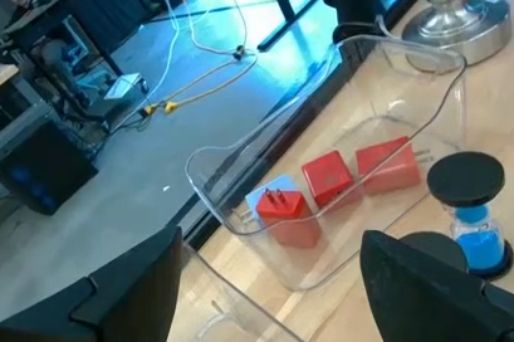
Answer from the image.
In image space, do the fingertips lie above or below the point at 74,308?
In the image, the fingertips are above the point at 74,308.
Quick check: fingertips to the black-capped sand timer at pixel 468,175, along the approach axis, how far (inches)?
The black-capped sand timer at pixel 468,175: 6.3 in.
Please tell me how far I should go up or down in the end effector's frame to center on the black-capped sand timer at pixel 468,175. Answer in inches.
You'd move 1.5 in down.
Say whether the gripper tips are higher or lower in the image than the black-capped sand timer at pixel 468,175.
The gripper tips are lower in the image.
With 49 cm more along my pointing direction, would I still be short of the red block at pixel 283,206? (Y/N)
N
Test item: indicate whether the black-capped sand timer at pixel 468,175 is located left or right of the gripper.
Confirmed: right.
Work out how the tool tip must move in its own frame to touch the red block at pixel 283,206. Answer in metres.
Move 0.039 m to the right, 0.111 m down and 0.272 m forward.
